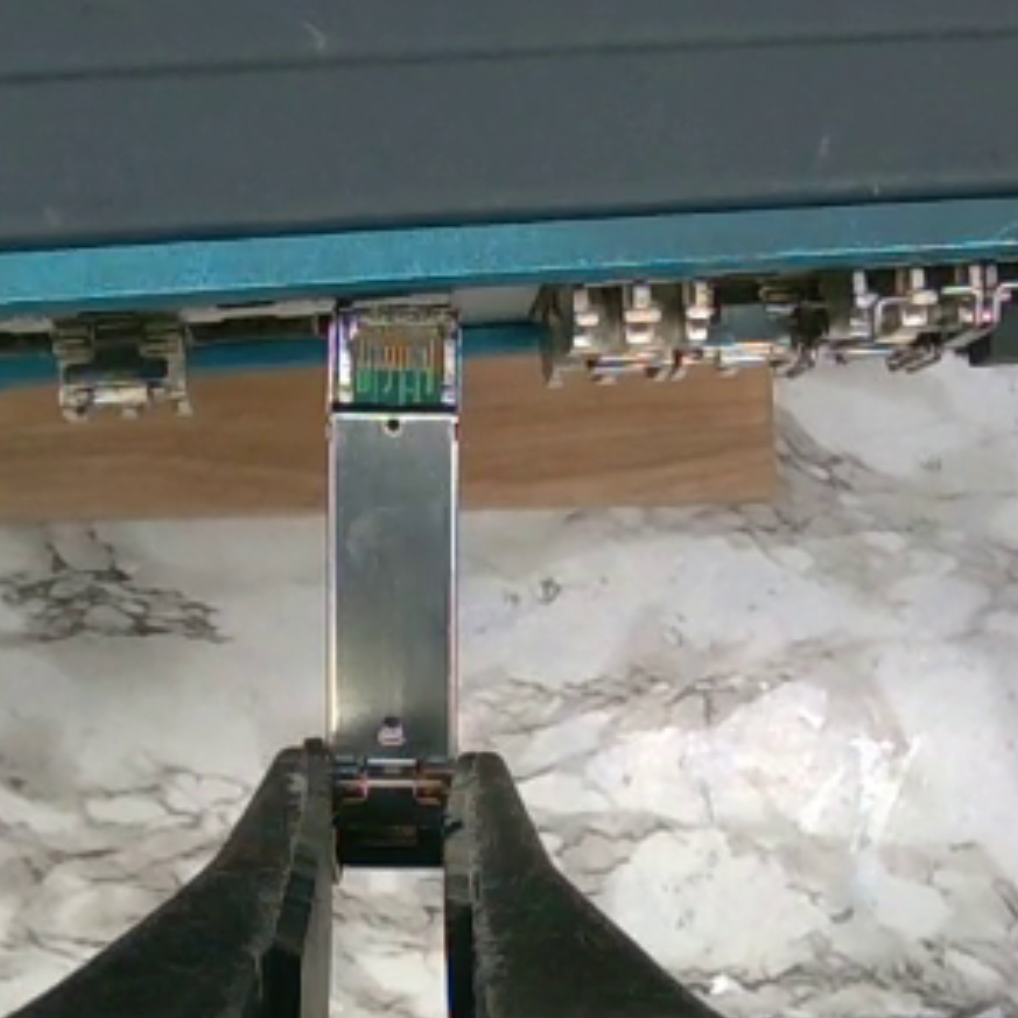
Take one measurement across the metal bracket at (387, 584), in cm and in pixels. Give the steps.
Physical size ≈ 1.3 cm
Edges: (330, 584), (453, 584)
Size in the image = 453 - 330 = 123 px
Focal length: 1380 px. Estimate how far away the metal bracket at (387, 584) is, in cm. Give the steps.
Distance from the camera = focal length × physical size / size in the image = 1380 × 1.3 / 123 = 14.6 cm
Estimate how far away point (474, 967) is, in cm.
8.9
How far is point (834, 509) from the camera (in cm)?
44.1
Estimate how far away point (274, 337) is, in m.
0.16
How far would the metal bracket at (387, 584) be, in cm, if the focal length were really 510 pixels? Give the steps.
Distance from the camera = focal length × physical size / size in the image = 510 × 1.3 / 123 = 5.4 cm
